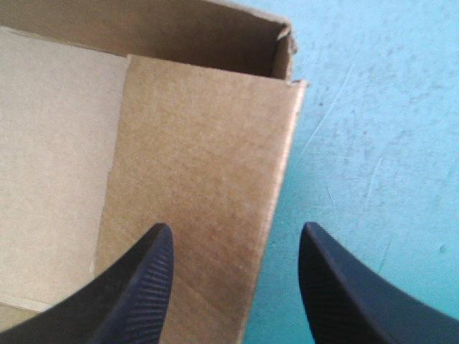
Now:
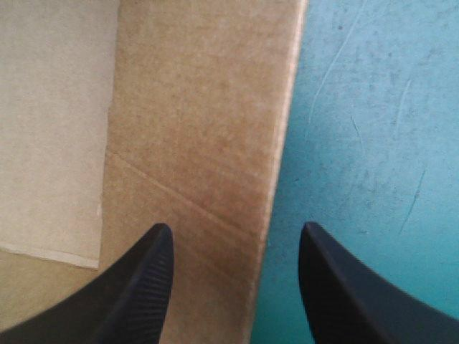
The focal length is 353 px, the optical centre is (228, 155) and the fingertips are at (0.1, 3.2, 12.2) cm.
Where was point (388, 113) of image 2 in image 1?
[360, 186]
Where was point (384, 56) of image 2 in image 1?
[360, 134]
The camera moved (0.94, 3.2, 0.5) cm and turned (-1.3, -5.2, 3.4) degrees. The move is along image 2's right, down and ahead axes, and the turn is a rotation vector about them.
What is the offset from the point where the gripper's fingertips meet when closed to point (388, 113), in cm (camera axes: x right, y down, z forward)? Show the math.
In image 1: (360, 186)
Lens distortion: small
With the camera's turn undone = (360, 186) rotated by (1.3, 5.2, -3.4) degrees = (399, 170)
Parallax in y = 170 - 113 = 57 px
Pixels from centre = 170 - 155 = 15 px
Depth = (focal length * move down - pixels from centre * move ahead) / parallax = (353 * 3.2 - 15 * 0.5) / 57 = (1129.6 - 7.5) / 57 = 1122.1 / 57 = 19.7 cm
Right of the camera = (x - centre x) * depth / focal length = (388 - 228) * 19.7 / 353 = 8.9 cm
Down from the camera = (y - centre y) * depth / focal length = (113 - 155) * 19.7 / 353 = -2.3 cm
Offset = (right, down, depth) - fingertips = (8.9, -2.3, 19.7) - (0.1, 3.2, 12.2) = (8.8, -5.5, 7.5) cm
Between the fingers? no
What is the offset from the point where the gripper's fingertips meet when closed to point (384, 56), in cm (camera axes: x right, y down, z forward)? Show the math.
In image 1: (360, 134)
Lens distortion: small
With the camera's turn undone = (360, 134) rotated by (1.3, 5.2, -3.4) degrees = (396, 116)
Parallax in y = 116 - 56 = 60 px
Pixels from centre = 116 - 155 = -39 px
Depth = (focal length * move down - pixels from centre * move ahead) / parallax = (353 * 3.2 - (-39) * 0.5) / 60 = (1129.6 - (-19.5)) / 60 = 1149.1 / 60 = 19.2 cm
Right of the camera = (x - centre x) * depth / focal length = (384 - 228) * 19.2 / 353 = 8.5 cm
Down from the camera = (y - centre y) * depth / focal length = (56 - 155) * 19.2 / 353 = -5.4 cm
Offset = (right, down, depth) - fingertips = (8.5, -5.4, 19.2) - (0.1, 3.2, 12.2) = (8.4, -8.6, 7.0) cm
Between the fingers? no
